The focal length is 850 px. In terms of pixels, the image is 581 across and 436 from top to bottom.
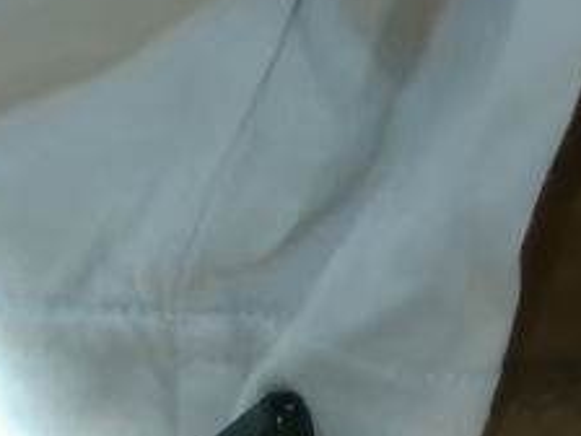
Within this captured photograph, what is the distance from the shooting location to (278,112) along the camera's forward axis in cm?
9.1

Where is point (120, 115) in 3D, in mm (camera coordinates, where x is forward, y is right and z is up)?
(97, -17, 11)

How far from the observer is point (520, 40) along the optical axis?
8.0 cm

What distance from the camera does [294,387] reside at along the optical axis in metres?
0.099

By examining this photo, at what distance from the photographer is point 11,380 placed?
0.112 meters

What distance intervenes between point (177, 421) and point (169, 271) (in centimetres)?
1.9

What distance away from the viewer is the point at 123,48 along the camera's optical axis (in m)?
0.095

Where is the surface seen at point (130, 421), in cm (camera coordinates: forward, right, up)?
(10.9, -1.8, -2.4)

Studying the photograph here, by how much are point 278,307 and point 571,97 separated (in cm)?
4.0

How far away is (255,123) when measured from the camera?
92mm

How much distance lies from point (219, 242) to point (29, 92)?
2.6cm

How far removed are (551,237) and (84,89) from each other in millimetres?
53

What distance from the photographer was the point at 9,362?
0.365 ft

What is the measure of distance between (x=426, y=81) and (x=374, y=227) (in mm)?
16

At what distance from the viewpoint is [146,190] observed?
0.324 feet

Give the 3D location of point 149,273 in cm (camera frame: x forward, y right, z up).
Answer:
(10.1, -1.5, -0.6)

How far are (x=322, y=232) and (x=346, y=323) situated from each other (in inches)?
0.40

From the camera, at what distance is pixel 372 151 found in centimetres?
9.0
